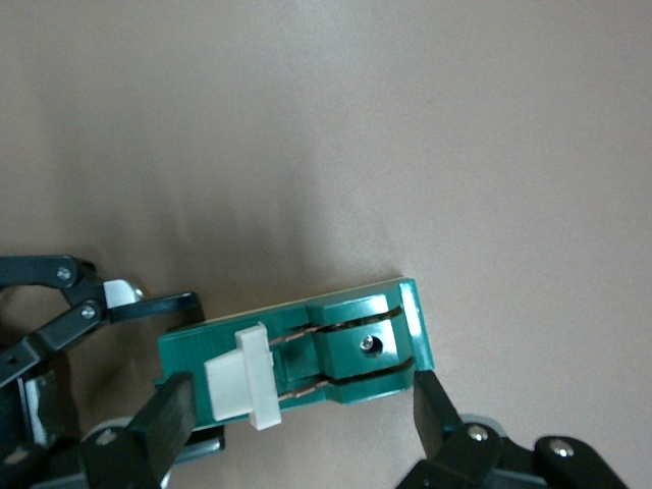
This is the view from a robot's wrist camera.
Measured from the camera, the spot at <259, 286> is 203 mm away.
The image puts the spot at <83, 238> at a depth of 201 mm.
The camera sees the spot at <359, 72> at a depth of 213 mm.
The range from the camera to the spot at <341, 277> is 205 mm.
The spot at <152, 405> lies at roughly 128 mm from the camera.
